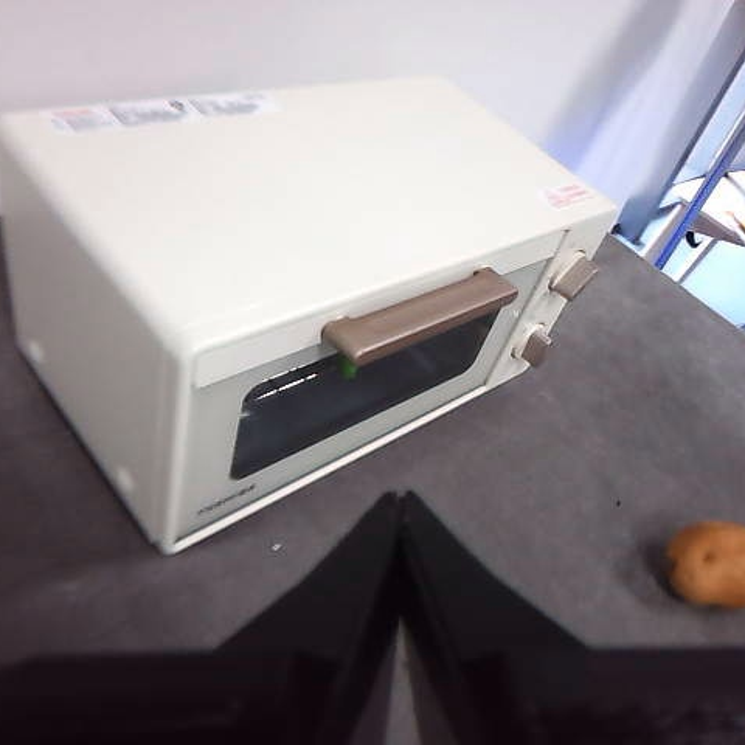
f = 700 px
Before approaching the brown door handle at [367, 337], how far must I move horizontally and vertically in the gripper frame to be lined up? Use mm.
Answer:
You'd move 18 mm left and 40 mm down.
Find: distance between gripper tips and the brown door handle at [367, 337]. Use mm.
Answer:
Estimated at 250 mm.
